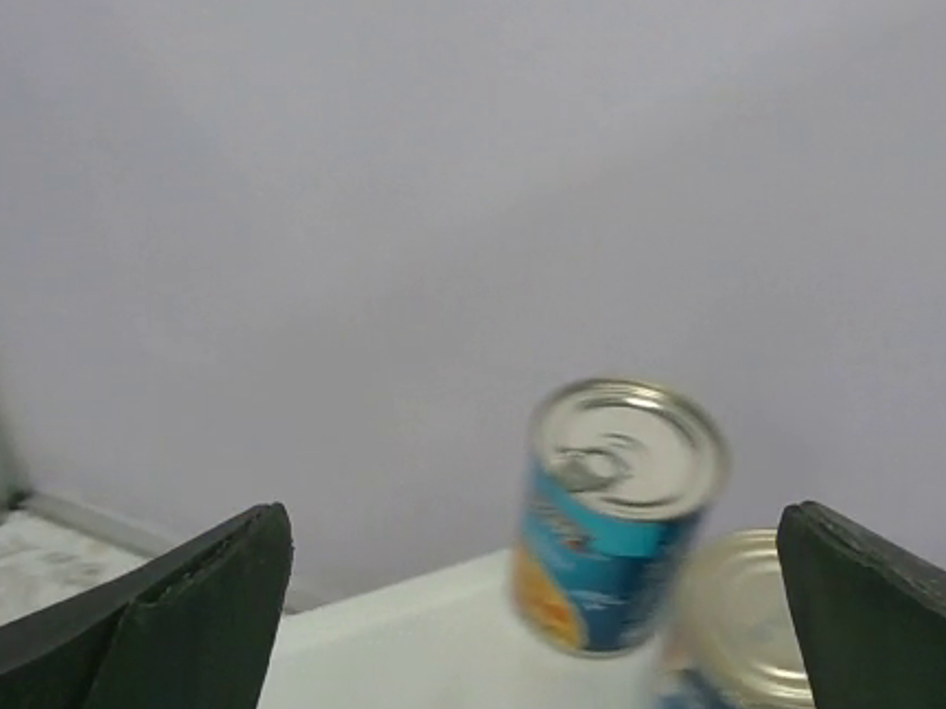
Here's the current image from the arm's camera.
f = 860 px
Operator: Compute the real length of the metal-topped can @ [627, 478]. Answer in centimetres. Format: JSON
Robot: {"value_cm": 13.1}
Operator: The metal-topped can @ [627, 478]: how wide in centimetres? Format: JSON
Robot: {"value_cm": 7.4}
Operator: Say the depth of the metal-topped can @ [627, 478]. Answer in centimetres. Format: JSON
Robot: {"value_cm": 36.6}
